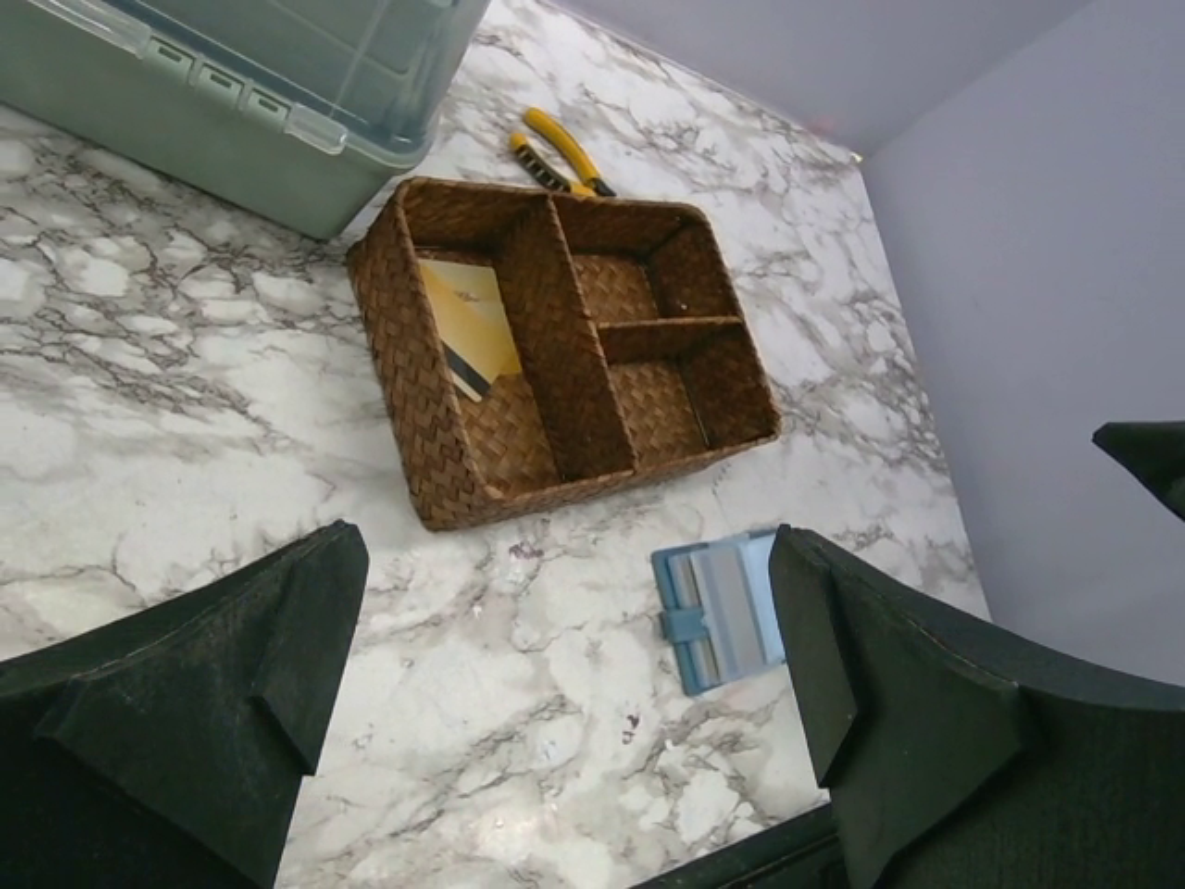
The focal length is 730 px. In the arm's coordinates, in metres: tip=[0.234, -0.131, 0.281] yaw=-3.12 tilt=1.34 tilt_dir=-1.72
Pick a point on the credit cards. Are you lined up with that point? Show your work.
Credit cards: pixel (473, 319)
Spot straight below the gripper: (258, 673)
Gap right in the picture ≈ 0.094 m
Gap up in the picture ≈ 0.234 m
Picture right, in the arm's axes = (cos(yaw), sin(yaw)) = (cos(-3.12), sin(-3.12)) = (-1.000, -0.022)
Picture up, in the arm's axes = (-sin(yaw), cos(yaw)) = (0.022, -1.000)
Move = gap right × picture right + gap up × picture up = 0.094 × (-1.000, -0.022) + 0.234 × (0.022, -1.000) = (-0.089, -0.236) m
New position = tip + move = (0.234, -0.131) + (-0.089, -0.236) = (0.145, -0.367) m
Distance to move = √((-0.089)² + (-0.236)²) = 0.252 m
Lined up (within 0.02 m)? 0.252 ≥ 0.02, so no
